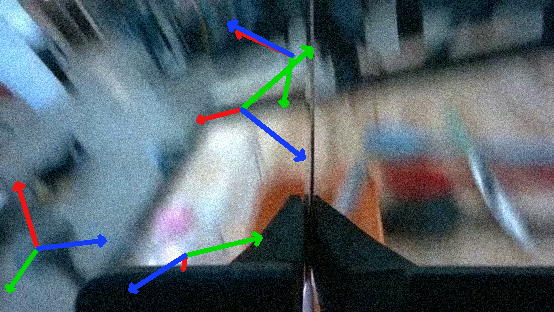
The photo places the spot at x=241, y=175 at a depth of 53.4 cm.
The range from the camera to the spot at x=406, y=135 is 47.0 cm.
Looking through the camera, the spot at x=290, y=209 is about 9.1 cm away.
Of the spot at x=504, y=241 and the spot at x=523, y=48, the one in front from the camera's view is the spot at x=504, y=241.
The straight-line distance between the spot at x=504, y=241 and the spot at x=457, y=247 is 4.6 cm.
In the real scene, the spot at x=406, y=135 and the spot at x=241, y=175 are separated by 30.0 cm, point to point.
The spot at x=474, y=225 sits 32.0 cm from the camera.
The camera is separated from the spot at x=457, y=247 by 30.8 cm.
